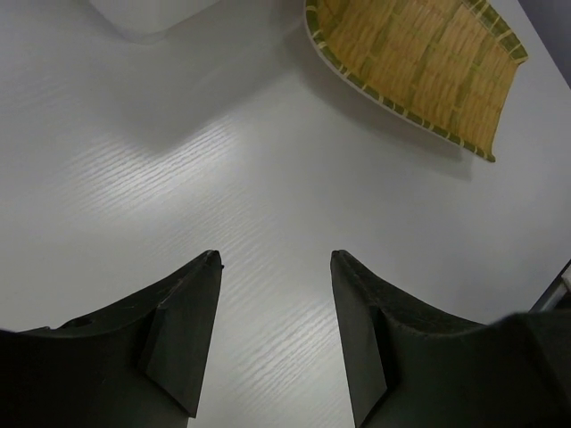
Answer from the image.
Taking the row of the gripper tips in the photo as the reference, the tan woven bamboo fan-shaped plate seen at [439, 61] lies above it.
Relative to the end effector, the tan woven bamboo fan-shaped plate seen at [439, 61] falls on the right.
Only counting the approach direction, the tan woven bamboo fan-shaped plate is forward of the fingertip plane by 9.1 in.
